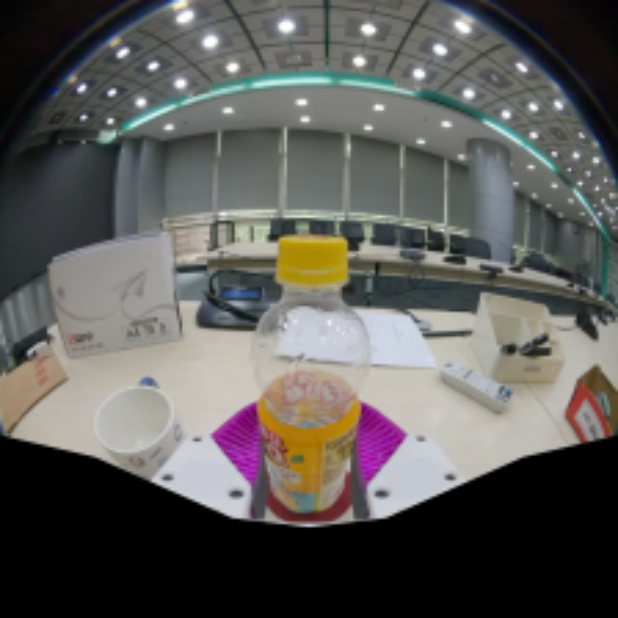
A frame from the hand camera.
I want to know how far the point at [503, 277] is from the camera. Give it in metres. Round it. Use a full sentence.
The estimated depth of the point at [503, 277] from the camera is 1.52m.
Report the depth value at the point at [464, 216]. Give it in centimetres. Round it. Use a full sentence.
The distance between the lens and the point at [464, 216] is 505cm.
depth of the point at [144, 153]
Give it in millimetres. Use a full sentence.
In this image, the depth of the point at [144, 153] is roughly 3011mm.
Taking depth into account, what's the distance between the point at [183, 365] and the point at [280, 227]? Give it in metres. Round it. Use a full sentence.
Measured point to point, the point at [183, 365] and the point at [280, 227] are 4.30m apart.
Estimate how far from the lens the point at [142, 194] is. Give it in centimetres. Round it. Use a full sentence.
The point at [142, 194] has a depth from the camera of 329cm.
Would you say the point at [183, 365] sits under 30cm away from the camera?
no
